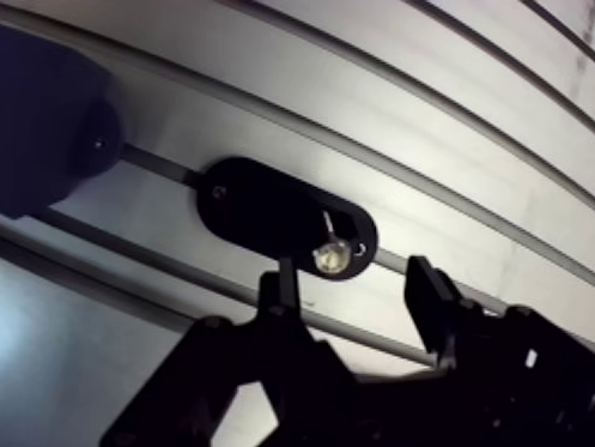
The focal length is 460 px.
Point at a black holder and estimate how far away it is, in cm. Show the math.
Location: (259, 204)
Edge pixels: (194, 181), (375, 257)
Size in pixels = √((375 − 194)² + (257 − 181)²) = 196 px
True size ≈ 10.7 cm
Depth = focal length × true size / size in pixels = 460 × 10.7 / 196 = 25.1 cm
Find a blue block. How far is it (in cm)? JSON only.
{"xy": [7, 121], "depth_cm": 16.2}
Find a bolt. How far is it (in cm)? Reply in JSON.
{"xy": [334, 254], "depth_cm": 23.3}
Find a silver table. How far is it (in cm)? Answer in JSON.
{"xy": [487, 157], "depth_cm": 26.2}
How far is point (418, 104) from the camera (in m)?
0.251
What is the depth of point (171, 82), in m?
0.234
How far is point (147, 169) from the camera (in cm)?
24.2
